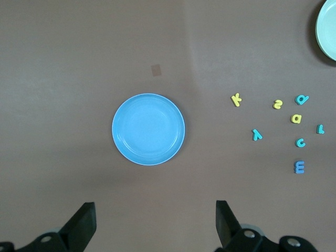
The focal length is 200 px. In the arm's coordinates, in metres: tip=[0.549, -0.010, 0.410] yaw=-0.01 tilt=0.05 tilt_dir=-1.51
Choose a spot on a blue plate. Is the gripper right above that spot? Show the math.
Blue plate: at (149, 129)
Spot straight below the gripper: (165, 131)
Offset right in the picture ≈ -0.045 m
Offset up in the picture ≈ 0.006 m
Picture right, in the arm's axes = (cos(yaw), sin(yaw)) = (cos(-0.01), sin(-0.01)) = (1.000, -0.010)
Picture up, in the arm's axes = (-sin(yaw), cos(yaw)) = (0.010, 1.000)
Move = offset right × picture right + offset up × picture up = -0.045 × (1.000, -0.010) + 0.006 × (0.010, 1.000) = (-0.045, 0.006) m
New position = tip + move = (0.549, -0.010) + (-0.045, 0.006) = (0.504, -0.004) m
Length of the move = √((-0.045)² + 0.006²) = 0.045 m
Lined up (within 0.02 m)? 0.045 ≥ 0.02, so no
